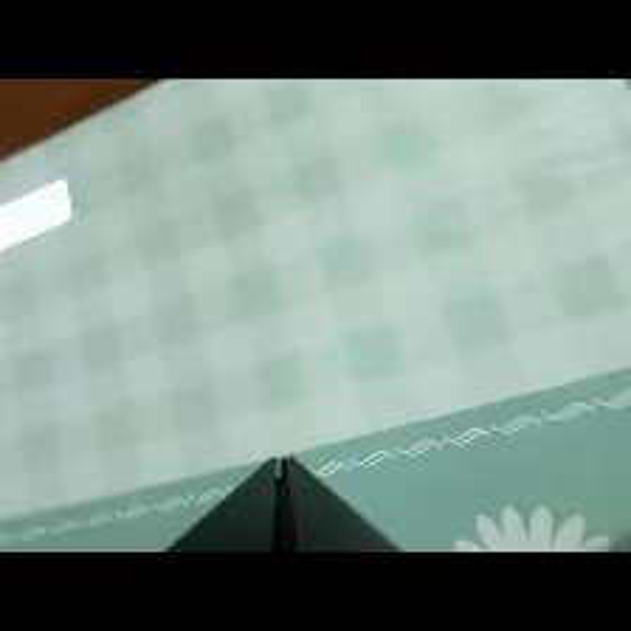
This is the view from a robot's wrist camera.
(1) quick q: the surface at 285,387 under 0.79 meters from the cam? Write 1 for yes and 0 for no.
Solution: 1
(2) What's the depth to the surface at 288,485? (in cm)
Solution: That's 17.1 centimeters.
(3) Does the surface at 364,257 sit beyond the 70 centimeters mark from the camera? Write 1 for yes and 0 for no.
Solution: 0
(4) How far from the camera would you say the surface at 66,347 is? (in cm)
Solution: About 60.8 centimeters from the camera.
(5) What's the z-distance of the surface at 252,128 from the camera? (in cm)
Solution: Approximately 57.9 centimeters.
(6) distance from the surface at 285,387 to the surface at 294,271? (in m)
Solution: Roughly 0.098 meters.
